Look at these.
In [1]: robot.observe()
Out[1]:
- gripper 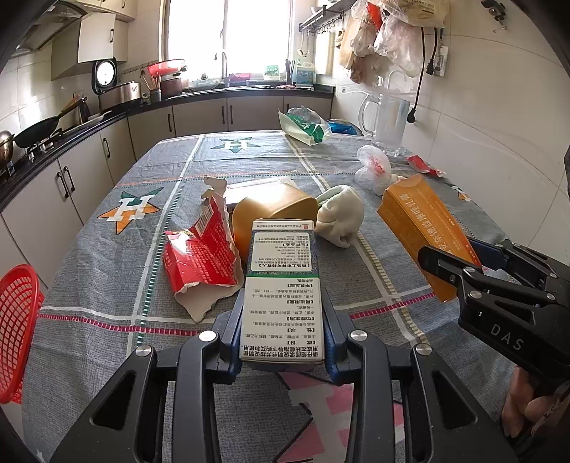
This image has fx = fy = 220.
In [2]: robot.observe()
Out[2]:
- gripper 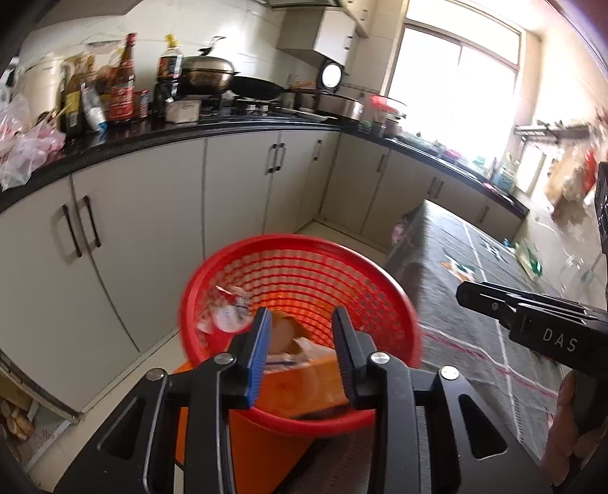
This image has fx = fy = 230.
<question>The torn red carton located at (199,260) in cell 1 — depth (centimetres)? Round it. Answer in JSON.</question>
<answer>{"answer_cm": 17}</answer>
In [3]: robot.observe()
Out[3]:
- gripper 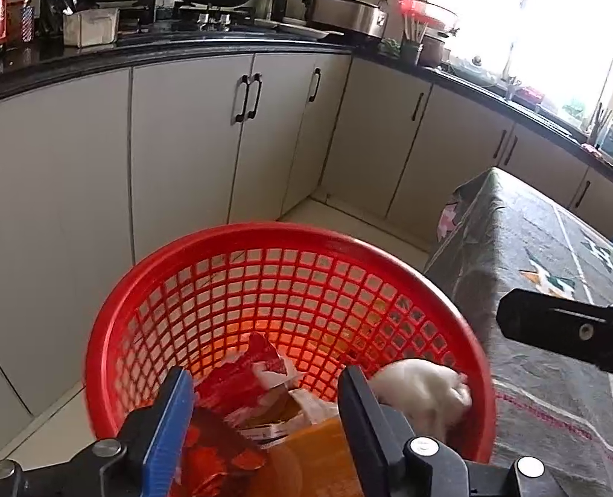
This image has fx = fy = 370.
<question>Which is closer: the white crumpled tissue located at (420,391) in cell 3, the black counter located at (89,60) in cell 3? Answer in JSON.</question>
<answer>{"answer": "white crumpled tissue"}</answer>
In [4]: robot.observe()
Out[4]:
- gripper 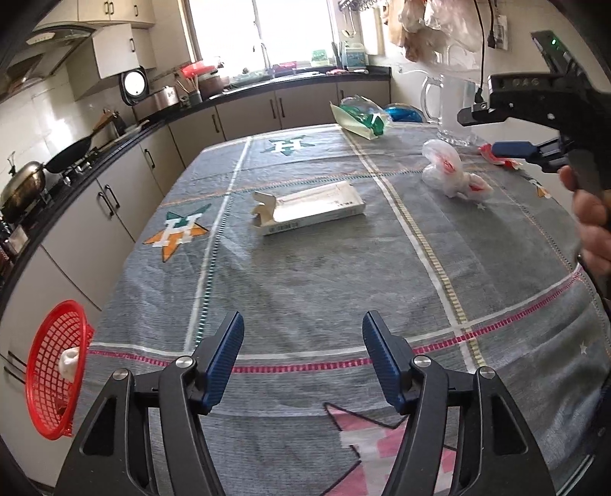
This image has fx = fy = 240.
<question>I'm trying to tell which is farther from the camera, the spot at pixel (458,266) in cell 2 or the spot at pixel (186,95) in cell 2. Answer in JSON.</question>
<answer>{"answer": "spot at pixel (186,95) in cell 2"}</answer>
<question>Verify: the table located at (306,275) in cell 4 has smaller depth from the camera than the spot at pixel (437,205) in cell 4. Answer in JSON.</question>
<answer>{"answer": true}</answer>
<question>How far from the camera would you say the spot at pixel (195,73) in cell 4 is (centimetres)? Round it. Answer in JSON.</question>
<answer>{"answer_cm": 120}</answer>
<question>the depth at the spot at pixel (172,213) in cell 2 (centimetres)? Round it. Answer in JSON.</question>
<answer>{"answer_cm": 58}</answer>
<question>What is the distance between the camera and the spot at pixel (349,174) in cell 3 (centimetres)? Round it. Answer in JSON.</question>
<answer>{"answer_cm": 170}</answer>
